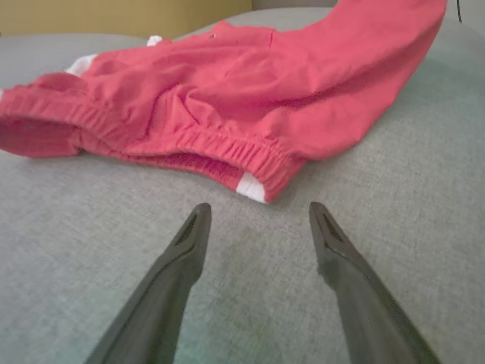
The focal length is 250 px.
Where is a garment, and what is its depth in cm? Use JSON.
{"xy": [219, 152], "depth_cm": 12.0}
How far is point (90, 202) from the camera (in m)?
0.136
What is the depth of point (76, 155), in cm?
17.1
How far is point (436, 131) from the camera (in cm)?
17.4
